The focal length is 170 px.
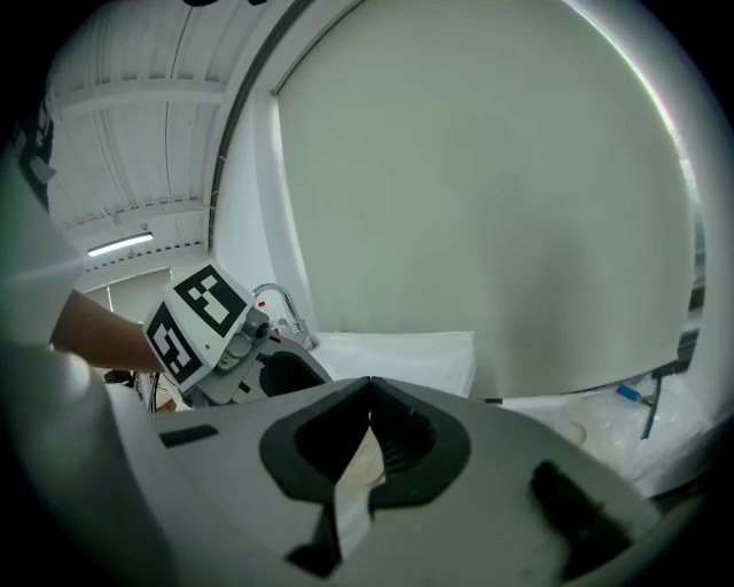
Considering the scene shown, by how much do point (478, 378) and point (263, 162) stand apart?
1.420 meters

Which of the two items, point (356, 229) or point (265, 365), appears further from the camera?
point (356, 229)

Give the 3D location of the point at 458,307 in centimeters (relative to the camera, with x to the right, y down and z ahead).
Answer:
(25.7, 4.8, 46.3)

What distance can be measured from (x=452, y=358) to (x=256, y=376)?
11.46 inches

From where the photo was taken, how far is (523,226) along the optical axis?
1.047 ft

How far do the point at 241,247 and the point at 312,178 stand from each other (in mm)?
822

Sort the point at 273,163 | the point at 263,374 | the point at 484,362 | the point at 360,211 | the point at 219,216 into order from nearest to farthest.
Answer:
1. the point at 263,374
2. the point at 484,362
3. the point at 360,211
4. the point at 273,163
5. the point at 219,216

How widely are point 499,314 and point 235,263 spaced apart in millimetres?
1854

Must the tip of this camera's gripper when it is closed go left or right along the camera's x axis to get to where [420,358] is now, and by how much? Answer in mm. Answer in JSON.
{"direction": "right", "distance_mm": 110}

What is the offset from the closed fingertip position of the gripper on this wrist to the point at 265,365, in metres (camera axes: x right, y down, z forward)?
(-0.094, 0.020, 0.042)

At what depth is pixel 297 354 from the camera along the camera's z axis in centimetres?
18.6

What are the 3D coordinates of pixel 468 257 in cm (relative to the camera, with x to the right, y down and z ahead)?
(26.4, -8.9, 41.7)

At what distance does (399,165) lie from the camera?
1.506ft

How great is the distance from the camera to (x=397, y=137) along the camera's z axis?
434mm

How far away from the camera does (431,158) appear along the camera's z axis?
399 mm

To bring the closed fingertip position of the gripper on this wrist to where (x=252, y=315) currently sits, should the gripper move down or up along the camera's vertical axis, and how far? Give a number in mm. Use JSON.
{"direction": "up", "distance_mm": 29}

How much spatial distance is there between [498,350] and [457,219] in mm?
384

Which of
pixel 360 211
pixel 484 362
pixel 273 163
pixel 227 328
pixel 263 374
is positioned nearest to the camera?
pixel 227 328

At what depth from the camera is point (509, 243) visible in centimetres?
34.9

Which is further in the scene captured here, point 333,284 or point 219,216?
point 219,216

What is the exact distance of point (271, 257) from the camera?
0.765 metres

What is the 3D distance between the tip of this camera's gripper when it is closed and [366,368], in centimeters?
29.1

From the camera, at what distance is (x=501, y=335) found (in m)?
0.403

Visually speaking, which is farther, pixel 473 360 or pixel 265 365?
pixel 473 360

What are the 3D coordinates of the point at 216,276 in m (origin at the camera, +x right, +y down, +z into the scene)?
(-0.132, -0.012, 0.122)

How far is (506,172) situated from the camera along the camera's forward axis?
304mm

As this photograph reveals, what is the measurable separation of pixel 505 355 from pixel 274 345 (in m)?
0.560
